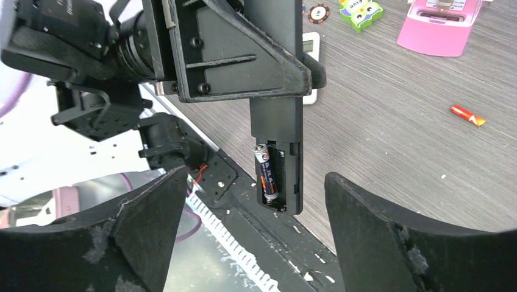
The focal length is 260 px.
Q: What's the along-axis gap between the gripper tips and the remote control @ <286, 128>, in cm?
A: 3.4 cm
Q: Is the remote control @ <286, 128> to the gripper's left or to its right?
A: right
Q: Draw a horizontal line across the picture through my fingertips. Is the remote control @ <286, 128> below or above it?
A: above
